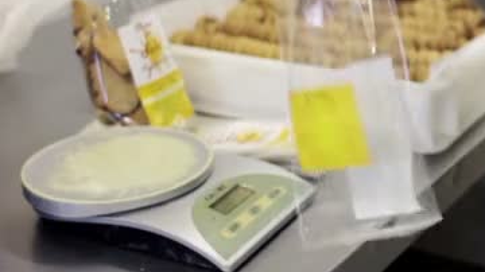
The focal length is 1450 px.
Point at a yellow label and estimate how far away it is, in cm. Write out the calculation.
Location: (329, 128)
Edge pixels: (313, 89), (345, 167)
Apparent size = √((345 − 313)² + (167 − 89)²) = 84 px
Real size ≈ 7.4 cm
Depth = focal length × real size / apparent size = 1450 × 7.4 / 84 = 127.7 cm
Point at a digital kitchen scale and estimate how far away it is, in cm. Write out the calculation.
Location: (165, 190)
Edge pixels: (24, 166), (307, 204)
Apparent size = √((307 − 24)² + (204 − 166)²) = 286 px
Real size ≈ 24.2 cm
Depth = focal length × real size / apparent size = 1450 × 24.2 / 286 = 122.7 cm
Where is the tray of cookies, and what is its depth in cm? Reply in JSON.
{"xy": [429, 32], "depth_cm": 149.8}
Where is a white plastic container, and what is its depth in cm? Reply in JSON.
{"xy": [270, 77], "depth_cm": 140.4}
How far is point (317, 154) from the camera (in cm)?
125.9
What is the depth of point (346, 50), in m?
1.321
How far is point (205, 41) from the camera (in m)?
1.480
